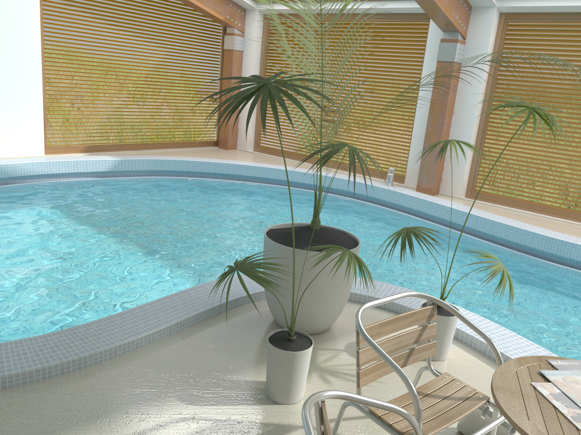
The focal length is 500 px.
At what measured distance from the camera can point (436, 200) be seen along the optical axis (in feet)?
25.8

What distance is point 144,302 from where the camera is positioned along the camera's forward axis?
13.9 feet

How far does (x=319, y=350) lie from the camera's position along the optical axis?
324 cm

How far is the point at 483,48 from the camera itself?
7951mm

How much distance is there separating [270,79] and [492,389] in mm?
1466

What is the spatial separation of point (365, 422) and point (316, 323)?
85 cm

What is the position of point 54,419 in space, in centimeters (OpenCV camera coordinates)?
(-112, 96, 238)

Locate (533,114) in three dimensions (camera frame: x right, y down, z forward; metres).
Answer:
(1.46, -0.62, 3.02)

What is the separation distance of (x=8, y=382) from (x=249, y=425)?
1.26 meters

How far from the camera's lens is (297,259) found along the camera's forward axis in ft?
10.4

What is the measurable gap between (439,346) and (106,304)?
2.63 m

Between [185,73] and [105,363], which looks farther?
[185,73]

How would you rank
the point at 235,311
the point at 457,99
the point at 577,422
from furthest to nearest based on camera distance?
the point at 457,99
the point at 235,311
the point at 577,422

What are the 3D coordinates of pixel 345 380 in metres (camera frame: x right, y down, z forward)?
(0.32, 0.95, 2.93)

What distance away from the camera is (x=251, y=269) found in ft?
8.11

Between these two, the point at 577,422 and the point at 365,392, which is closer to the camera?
the point at 577,422

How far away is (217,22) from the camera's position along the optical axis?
10.8 meters

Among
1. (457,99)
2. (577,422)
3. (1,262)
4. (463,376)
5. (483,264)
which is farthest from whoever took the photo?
(457,99)

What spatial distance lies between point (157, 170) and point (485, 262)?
7.30 metres

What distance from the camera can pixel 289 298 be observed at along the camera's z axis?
326 cm

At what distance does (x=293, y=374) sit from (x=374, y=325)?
2.15ft

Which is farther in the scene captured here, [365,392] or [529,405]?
[365,392]

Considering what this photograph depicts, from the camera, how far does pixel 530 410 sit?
5.23 ft
